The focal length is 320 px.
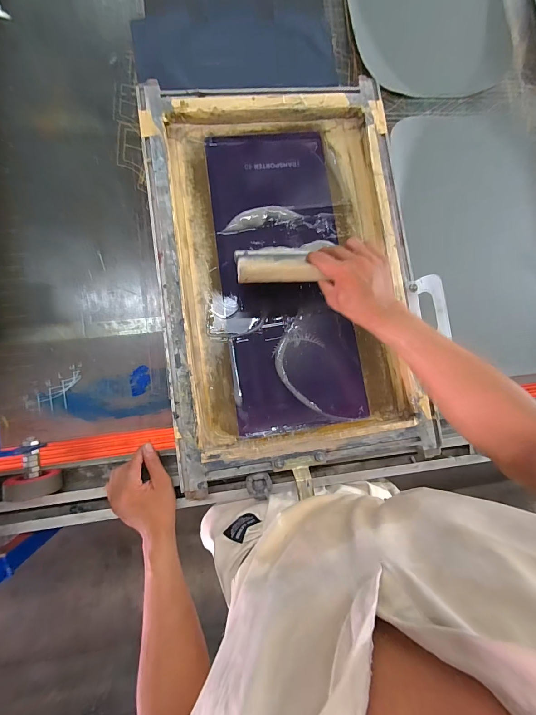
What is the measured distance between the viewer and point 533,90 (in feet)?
2.095

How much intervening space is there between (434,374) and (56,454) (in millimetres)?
706

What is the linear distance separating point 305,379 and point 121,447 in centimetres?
48.7

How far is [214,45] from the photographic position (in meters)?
0.579

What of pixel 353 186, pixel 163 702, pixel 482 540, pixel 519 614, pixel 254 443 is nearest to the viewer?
pixel 519 614

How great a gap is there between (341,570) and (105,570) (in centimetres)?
139.4

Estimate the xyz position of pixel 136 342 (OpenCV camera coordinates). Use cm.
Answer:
(-21.9, -2.5, 53.3)

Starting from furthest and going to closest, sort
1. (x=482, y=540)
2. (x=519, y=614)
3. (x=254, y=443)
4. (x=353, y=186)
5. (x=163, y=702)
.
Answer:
(x=353, y=186), (x=254, y=443), (x=163, y=702), (x=482, y=540), (x=519, y=614)

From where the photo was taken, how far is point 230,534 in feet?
1.478

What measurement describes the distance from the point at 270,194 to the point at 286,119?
0.460 ft

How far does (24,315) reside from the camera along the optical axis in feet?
1.678

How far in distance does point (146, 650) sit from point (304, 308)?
0.500m

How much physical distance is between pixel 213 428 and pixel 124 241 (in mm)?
346

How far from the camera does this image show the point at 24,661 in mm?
1189

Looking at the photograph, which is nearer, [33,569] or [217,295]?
[217,295]

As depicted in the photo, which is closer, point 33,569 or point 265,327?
point 265,327

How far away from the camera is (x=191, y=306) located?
52.8 centimetres

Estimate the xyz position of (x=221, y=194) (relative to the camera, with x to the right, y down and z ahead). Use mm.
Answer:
(-80, -279, 546)

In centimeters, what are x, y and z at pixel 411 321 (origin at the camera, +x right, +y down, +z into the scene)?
(18.0, -4.4, 39.9)

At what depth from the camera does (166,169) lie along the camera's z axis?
51.9 cm

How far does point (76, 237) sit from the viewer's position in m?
0.523

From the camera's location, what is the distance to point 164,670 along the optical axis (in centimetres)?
35.4

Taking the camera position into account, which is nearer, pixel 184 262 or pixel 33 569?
pixel 184 262
